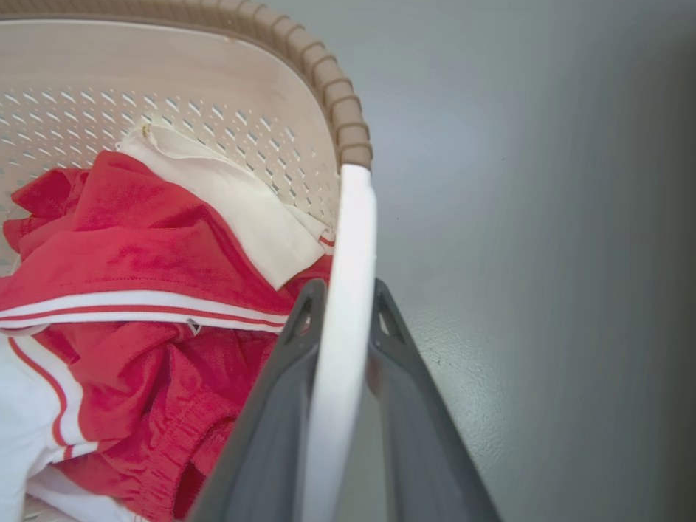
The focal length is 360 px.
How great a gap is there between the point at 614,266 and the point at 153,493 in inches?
10.20

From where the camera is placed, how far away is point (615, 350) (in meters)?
0.197

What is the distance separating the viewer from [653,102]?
226 mm

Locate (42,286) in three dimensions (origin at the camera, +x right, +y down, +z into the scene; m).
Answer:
(-0.132, 0.011, 0.147)

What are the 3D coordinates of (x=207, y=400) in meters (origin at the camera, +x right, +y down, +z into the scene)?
(-0.062, 0.062, 0.156)

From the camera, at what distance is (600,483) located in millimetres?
184

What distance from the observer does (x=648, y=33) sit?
0.230m

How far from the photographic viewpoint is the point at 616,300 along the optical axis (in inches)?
8.03

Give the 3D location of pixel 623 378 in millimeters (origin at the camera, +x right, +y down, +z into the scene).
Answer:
(143, 61, 191)

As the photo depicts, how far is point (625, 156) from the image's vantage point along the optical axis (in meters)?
0.223

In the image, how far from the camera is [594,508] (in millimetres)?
183

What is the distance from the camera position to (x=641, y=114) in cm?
22.3

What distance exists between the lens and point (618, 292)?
0.204 meters

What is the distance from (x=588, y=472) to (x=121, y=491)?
0.229 metres
